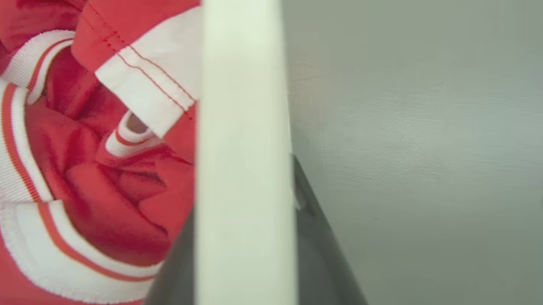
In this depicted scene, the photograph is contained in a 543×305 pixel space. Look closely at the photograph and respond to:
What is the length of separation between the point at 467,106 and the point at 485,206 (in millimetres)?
89

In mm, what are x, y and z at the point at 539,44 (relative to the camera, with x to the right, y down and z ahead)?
(234, -95, 321)

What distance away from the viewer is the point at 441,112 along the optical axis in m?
0.335

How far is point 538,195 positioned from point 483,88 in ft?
0.337

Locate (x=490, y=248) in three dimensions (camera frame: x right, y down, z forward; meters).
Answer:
(0.189, 0.083, 0.318)

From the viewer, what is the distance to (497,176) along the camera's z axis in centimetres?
32.0

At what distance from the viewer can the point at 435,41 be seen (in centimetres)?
33.7

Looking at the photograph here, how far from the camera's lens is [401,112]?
340mm

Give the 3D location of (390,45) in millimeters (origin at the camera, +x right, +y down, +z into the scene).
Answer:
(109, -99, 342)

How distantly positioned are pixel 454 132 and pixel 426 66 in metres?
0.064

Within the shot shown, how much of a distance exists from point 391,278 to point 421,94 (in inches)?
6.66

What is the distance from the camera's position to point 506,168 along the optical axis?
1.047 feet

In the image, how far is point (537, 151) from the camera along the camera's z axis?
315mm

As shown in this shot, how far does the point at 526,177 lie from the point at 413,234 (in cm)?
10.7

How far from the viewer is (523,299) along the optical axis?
313mm

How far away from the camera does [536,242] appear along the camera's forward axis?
31.1 centimetres

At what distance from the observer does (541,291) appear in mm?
311

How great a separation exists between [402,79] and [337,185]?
0.115 metres
